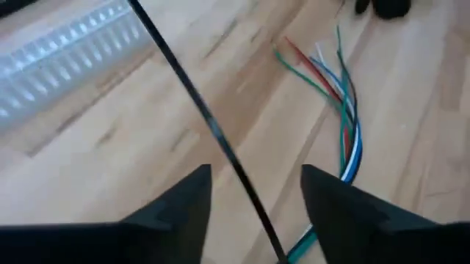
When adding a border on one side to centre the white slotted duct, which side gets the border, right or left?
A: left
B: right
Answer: A: left
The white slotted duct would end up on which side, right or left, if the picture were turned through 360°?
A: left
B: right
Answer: A: left
